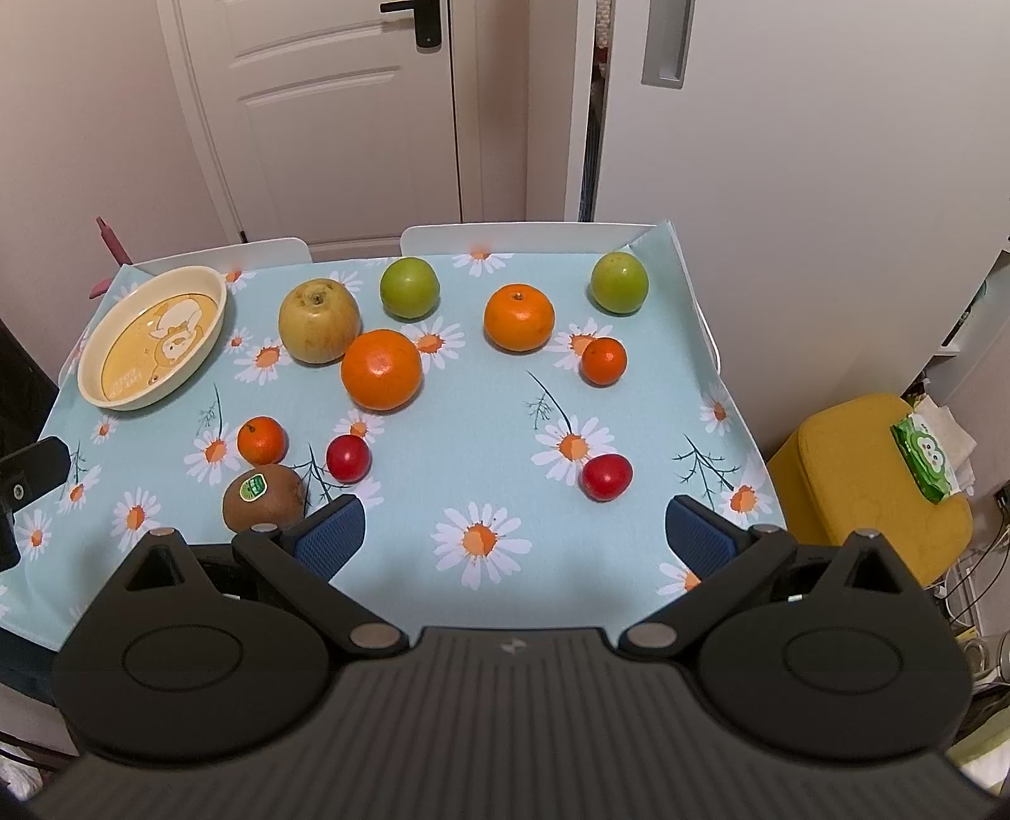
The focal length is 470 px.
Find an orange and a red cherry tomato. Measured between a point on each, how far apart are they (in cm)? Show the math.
Orange: at (380, 368), depth ~ 32.6 cm
Red cherry tomato: at (348, 456), depth ~ 30.2 cm
Gap across the image ~ 6.2 cm
Depth gap = 32.6 - 30.2 = 2.4 cm
Total distance = sqrt(gap across the image**2 + depth gap**2) = sqrt(6.2**2 + 2.4**2) = 6.6 cm
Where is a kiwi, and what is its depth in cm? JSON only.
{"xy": [268, 494], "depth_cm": 26.8}
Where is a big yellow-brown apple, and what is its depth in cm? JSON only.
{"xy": [320, 320], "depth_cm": 35.0}
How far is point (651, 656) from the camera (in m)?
0.05
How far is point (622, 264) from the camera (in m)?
0.39
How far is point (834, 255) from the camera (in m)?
0.56
